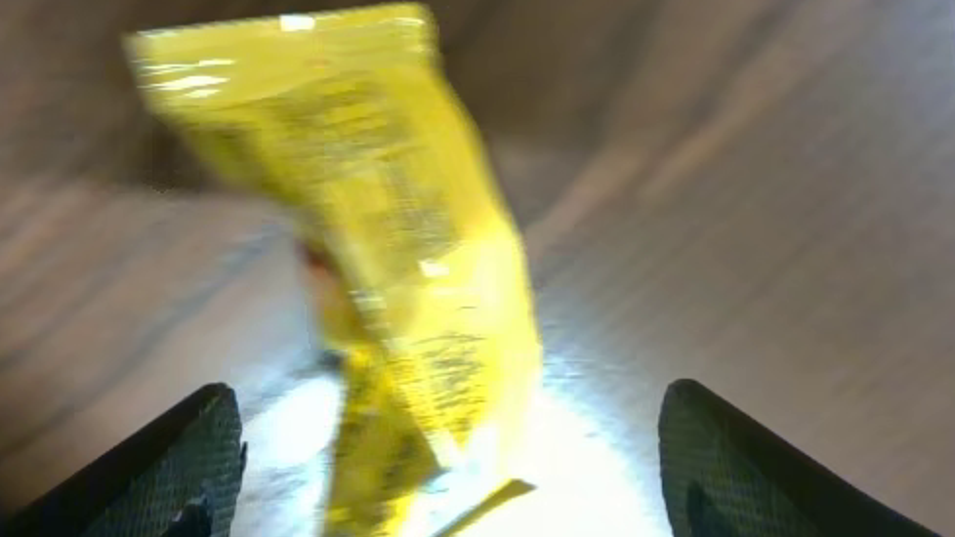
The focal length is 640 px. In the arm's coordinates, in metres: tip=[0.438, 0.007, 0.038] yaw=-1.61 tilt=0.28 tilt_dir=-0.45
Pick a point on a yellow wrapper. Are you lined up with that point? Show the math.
Yellow wrapper: at (307, 102)
Where the gripper would land: (435, 397)
Error right in the image ≈ -0.021 m
Error up in the image ≈ 0.047 m
Image right, in the arm's axes = (cos(yaw), sin(yaw)) = (cos(-1.61), sin(-1.61)) = (-0.039, -0.999)
Image up, in the arm's axes = (-sin(yaw), cos(yaw)) = (0.999, -0.039)
Move = error right * image right + error up * image up = -0.021 * (-0.039, -0.999) + 0.047 * (0.999, -0.039) = (0.048, 0.019) m
Target = tip + move = (0.438, 0.007) + (0.048, 0.019) = (0.486, 0.026) m
Length of the move = sqrt(0.048^2 + 0.019^2) = 0.052 m
Lined up (within 0.02 m)? 0.052 >= 0.02, so no
